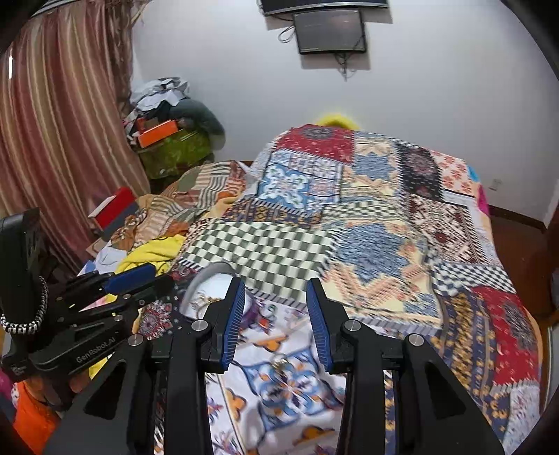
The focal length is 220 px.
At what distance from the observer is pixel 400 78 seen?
84.2 cm

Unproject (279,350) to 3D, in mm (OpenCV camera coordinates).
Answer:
(9, 142, 231)

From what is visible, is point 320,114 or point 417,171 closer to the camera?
point 417,171

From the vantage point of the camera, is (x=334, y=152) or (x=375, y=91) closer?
(x=334, y=152)

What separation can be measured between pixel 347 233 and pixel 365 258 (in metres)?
0.051

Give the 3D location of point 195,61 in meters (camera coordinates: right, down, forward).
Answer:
(-0.584, -1.278, 1.180)

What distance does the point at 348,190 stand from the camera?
0.512m

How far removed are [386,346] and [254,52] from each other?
61.13 inches

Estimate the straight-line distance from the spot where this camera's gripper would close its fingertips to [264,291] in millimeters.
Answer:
169

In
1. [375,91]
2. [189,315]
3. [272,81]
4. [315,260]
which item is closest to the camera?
[189,315]

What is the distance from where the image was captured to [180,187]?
3.356ft

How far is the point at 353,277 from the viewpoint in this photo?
264 mm

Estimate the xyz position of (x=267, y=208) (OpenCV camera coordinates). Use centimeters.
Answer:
(-1.2, -5.4, 51.2)

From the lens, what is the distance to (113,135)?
1235 mm

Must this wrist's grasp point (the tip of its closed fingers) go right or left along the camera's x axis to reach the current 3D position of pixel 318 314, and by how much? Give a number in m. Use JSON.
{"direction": "right", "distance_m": 0.020}

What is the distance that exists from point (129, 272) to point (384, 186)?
564mm

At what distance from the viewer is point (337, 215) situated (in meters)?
0.436

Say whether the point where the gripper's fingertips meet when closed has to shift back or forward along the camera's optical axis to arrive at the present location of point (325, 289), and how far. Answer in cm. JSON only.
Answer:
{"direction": "forward", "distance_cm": 12.6}

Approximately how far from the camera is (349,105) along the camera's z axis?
110.1cm

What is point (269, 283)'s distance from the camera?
292 millimetres

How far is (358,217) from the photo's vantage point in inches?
15.64

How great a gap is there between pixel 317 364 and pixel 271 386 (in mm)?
57

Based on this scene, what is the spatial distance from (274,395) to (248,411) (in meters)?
0.034

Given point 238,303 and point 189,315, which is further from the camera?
point 189,315

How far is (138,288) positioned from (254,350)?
0.507 ft

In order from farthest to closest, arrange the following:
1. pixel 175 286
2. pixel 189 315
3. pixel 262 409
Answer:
1. pixel 175 286
2. pixel 189 315
3. pixel 262 409

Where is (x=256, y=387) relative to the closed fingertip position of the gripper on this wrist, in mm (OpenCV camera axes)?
(-19, 136, 64)
